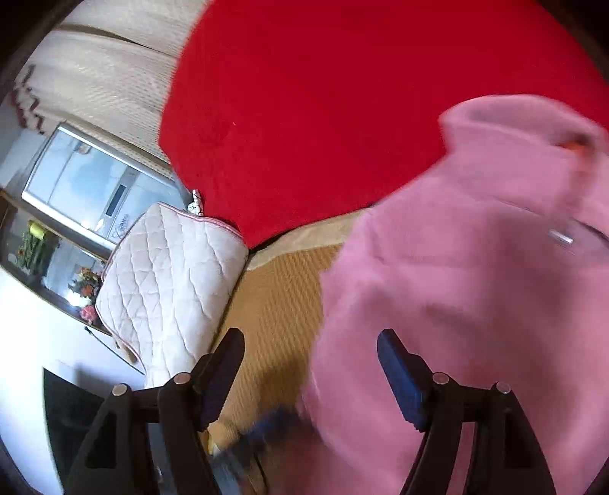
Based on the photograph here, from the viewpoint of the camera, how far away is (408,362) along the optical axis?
86 mm

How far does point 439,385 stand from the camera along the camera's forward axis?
0.068 meters

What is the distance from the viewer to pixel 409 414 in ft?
0.232

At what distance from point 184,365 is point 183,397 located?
495mm

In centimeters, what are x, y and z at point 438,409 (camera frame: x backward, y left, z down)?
(-5.7, -4.2, 4.7)

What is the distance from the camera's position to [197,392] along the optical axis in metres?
0.067

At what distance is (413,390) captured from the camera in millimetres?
71

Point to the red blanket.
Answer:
(324,114)

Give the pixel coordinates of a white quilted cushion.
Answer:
[171,286]

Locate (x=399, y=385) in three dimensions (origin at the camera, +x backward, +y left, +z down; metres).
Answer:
(-0.084, -0.038, 0.051)

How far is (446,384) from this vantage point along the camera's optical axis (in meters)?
0.069

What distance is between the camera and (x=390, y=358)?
97 millimetres

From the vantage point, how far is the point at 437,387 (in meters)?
0.067

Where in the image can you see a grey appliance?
(88, 179)

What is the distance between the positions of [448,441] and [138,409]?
10.0 centimetres
